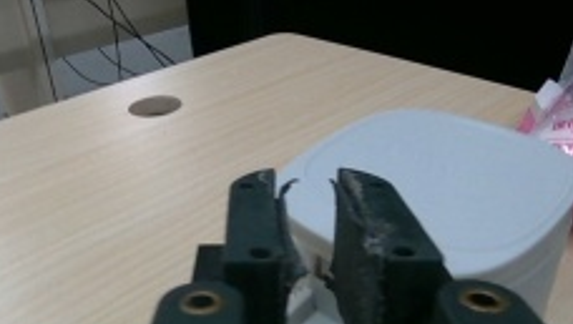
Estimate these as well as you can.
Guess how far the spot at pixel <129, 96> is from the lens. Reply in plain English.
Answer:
Somewhere near 0.532 m.
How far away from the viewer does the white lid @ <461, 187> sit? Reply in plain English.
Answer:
It's about 0.154 m away.
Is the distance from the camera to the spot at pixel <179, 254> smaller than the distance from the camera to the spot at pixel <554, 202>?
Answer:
no
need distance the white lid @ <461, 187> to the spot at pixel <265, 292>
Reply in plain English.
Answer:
I'd say 0.091 m.
